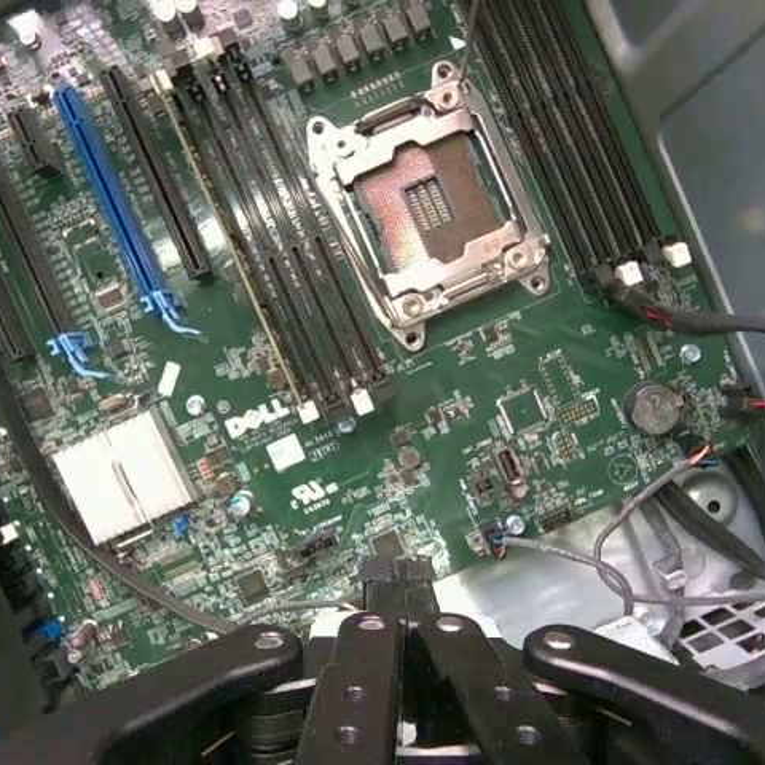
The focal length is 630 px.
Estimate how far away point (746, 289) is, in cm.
23.8
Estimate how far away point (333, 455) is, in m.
0.26
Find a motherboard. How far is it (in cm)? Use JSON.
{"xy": [287, 251], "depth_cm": 25.3}
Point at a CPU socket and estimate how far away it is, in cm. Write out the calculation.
Location: (418, 179)
Edges: (385, 108), (470, 298)
Span in pixels = √((470 − 385)² + (298 − 108)²) = 208 px
Real span ≈ 8.4 cm
Depth = focal length × real span / span in pixels = 630 × 8.4 / 208 = 25.4 cm
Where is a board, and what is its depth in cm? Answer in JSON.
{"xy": [520, 370], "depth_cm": 25.9}
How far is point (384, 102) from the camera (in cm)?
25.5
